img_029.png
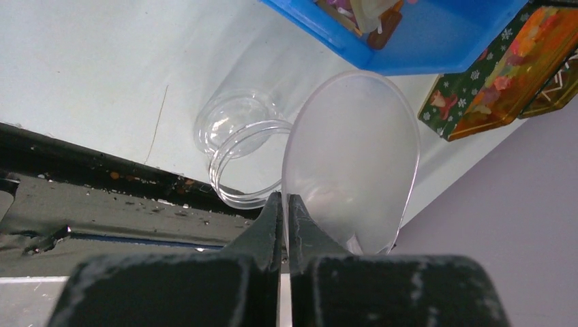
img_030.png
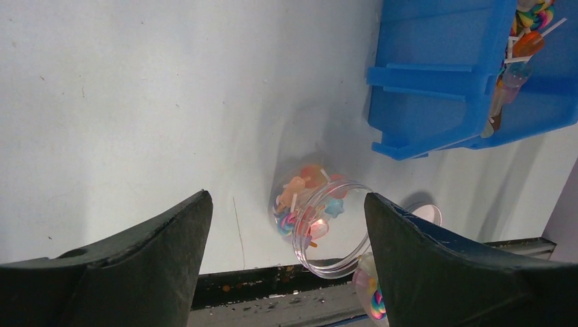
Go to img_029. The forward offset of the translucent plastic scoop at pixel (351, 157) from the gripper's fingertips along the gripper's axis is 0.9 in.
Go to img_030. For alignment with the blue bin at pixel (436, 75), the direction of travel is right.
